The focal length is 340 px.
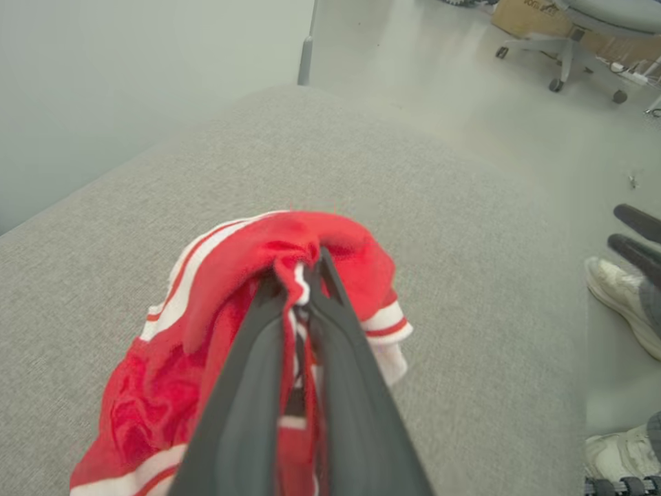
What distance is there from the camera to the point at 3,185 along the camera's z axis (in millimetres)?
452

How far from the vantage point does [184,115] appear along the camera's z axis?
0.719 metres

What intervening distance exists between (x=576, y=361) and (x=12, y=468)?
0.418m

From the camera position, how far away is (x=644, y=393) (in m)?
0.748

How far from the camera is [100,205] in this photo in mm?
288

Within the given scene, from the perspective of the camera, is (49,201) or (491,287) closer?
(491,287)

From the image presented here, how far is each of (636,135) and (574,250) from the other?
5.915 feet

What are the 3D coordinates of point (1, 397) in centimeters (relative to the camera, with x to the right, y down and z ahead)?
(-19.4, 8.9, 17.2)

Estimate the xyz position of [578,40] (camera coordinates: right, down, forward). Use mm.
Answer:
(1354, -1138, 1902)

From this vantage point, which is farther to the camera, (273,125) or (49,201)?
(49,201)

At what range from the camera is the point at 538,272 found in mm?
369

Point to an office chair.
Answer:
(579, 27)

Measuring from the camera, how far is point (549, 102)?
1.743m

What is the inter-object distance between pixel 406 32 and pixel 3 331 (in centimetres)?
243.4

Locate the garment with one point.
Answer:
(153,393)

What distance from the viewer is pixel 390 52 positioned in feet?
6.005

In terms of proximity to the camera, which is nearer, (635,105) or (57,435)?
(57,435)

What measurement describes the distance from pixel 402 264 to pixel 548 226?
22.8cm

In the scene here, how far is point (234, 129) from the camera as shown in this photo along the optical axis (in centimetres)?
40.8
